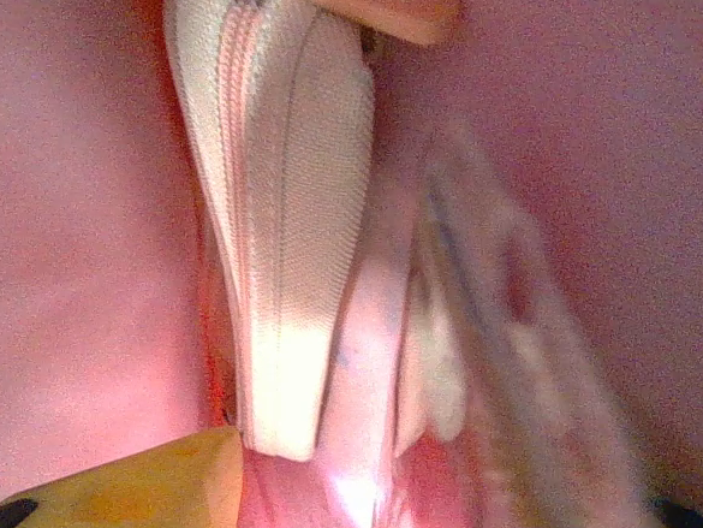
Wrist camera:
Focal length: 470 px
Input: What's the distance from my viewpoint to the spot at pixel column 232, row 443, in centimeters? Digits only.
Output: 8.4
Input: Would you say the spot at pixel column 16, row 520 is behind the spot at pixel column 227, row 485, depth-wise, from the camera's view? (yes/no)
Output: No.
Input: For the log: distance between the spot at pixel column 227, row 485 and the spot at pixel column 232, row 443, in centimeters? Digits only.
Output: 0.7
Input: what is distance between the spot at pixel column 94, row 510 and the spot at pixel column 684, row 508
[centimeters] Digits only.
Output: 8.1
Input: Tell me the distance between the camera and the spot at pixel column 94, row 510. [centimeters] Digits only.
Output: 6.4
